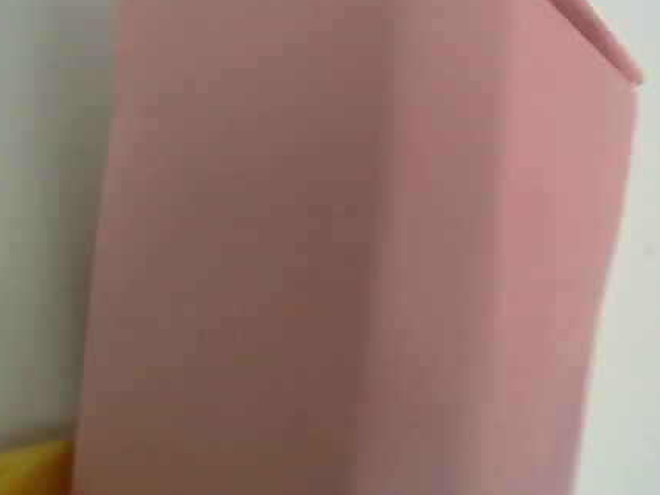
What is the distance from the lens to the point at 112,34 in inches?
3.75

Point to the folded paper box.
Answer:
[351, 289]

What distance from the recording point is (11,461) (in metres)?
0.088

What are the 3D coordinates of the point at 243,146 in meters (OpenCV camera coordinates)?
(-0.010, -0.012, 0.074)

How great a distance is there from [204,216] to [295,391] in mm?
24

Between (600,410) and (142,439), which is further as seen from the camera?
(600,410)

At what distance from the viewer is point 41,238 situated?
9.3 cm

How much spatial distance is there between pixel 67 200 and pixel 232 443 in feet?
0.148

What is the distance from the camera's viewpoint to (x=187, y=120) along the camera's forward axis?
7.5cm

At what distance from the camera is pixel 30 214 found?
92mm

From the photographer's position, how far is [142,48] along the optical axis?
0.250 feet

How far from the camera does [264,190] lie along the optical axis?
73mm

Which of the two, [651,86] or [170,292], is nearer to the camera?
[170,292]

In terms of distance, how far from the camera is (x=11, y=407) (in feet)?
0.310

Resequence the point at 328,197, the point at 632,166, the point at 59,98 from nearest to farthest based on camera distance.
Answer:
the point at 328,197
the point at 59,98
the point at 632,166

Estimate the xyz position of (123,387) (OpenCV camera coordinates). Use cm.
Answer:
(-2.6, 1.8, 8.1)

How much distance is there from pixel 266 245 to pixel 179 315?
1.5 centimetres

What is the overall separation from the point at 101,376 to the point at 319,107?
0.045 m
